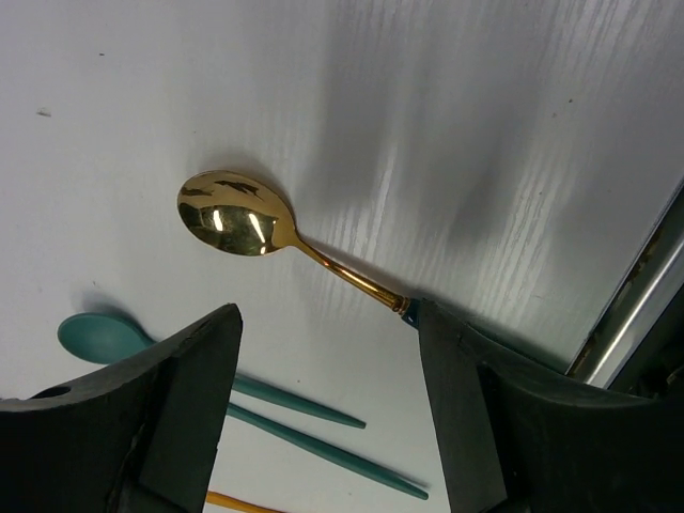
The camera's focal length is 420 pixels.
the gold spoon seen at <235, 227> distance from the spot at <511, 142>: 4.1 inches.
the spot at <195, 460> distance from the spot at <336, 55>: 4.9 inches.
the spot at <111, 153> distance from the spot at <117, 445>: 5.9 inches.
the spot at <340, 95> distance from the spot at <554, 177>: 3.0 inches.
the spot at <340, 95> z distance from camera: 5.6 inches.
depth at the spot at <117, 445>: 2.7 inches.
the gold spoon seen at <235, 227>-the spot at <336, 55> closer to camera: The spot at <336, 55>.
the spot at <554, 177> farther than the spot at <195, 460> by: 1.4 inches.
